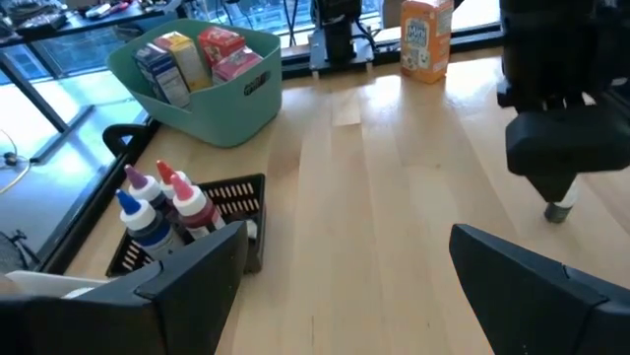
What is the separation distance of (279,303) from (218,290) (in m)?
0.246

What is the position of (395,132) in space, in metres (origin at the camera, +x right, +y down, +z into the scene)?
(0.114, -0.071, 0.473)

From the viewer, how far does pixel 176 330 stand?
0.215 feet

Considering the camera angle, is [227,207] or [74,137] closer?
[227,207]

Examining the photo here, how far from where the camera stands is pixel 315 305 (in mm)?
305

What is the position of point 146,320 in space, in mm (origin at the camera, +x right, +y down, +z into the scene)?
(-30, 25, 56)

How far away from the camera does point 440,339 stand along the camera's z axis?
0.866ft

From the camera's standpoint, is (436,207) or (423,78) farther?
(423,78)

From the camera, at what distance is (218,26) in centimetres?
55.2

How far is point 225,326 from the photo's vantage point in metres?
0.305

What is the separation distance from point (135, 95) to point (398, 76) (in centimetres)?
46.5

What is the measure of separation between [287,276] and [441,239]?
0.165 metres

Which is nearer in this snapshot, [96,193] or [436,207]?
[436,207]

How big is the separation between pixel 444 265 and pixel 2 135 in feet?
11.980

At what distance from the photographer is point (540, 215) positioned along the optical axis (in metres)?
0.332

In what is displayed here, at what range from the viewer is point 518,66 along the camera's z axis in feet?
0.763

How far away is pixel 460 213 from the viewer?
13.83 inches
